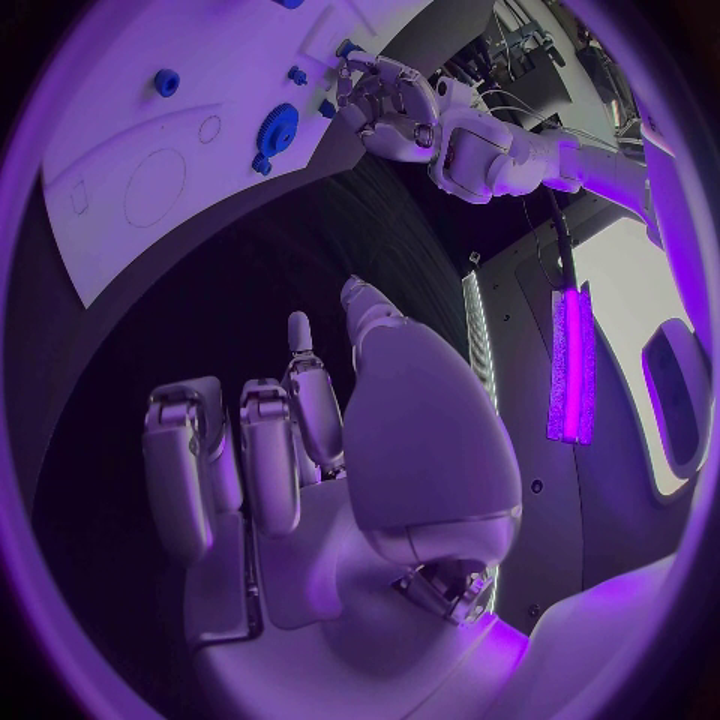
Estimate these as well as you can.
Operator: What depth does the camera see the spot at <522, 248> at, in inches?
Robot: roughly 74.4 in
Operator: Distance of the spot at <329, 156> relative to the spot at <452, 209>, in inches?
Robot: roughly 104.1 in
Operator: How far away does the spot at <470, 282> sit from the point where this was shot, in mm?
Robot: roughly 2542 mm
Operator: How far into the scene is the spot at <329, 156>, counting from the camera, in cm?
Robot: roughly 39.8 cm
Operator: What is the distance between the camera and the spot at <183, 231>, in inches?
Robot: roughly 7.1 in
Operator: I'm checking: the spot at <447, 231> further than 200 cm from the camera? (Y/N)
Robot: Y
